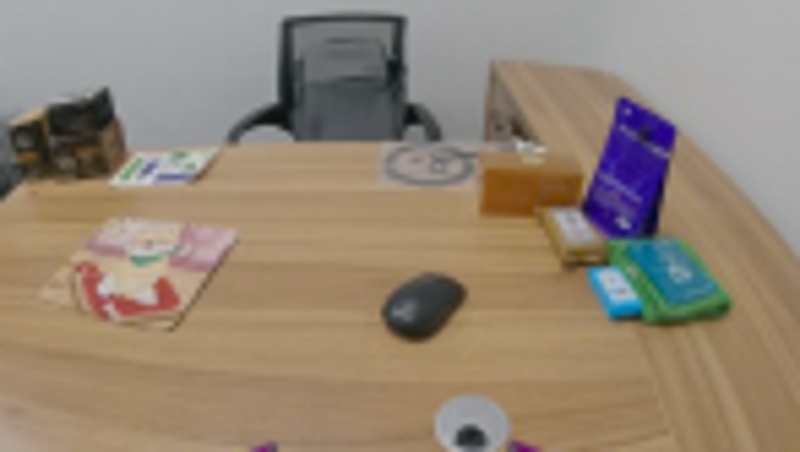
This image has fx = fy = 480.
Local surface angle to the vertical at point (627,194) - 9 deg
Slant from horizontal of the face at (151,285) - 0 deg
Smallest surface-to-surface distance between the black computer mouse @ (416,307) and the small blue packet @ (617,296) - 17 cm
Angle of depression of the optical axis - 34 deg
